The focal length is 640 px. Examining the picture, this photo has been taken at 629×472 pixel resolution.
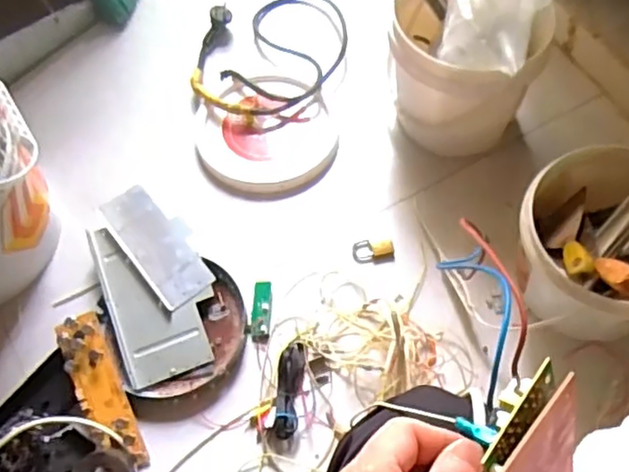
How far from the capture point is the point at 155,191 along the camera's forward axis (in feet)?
3.170

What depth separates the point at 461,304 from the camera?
2.822 feet

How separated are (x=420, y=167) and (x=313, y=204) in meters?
0.174

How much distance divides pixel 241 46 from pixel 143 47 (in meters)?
0.162

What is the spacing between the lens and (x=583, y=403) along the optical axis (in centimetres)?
79.2

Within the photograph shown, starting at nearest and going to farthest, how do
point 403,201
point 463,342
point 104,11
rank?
point 463,342 < point 403,201 < point 104,11

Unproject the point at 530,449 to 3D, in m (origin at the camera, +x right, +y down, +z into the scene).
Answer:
(0.109, 0.107, 0.310)

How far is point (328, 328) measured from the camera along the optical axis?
34.11 inches

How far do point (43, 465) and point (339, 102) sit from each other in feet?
2.155

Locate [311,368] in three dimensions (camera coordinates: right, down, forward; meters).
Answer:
(-0.002, 0.175, 0.842)

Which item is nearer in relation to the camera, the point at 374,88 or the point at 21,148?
the point at 21,148

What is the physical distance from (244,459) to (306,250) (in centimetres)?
29.8

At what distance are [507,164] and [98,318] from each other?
24.90 inches

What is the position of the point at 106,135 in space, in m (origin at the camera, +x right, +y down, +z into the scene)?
(-0.319, -0.154, 1.027)

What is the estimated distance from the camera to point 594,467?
1.268 ft

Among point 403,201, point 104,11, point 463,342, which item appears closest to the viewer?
point 463,342

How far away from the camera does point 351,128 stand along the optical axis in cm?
102.9

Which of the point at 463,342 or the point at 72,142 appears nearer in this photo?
the point at 463,342

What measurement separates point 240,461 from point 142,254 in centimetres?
31.3

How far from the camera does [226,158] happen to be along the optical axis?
1.007 m

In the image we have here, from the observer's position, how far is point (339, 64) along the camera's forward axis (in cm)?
106.0

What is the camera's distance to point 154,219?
0.938 meters

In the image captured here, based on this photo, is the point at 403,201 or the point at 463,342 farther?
the point at 403,201
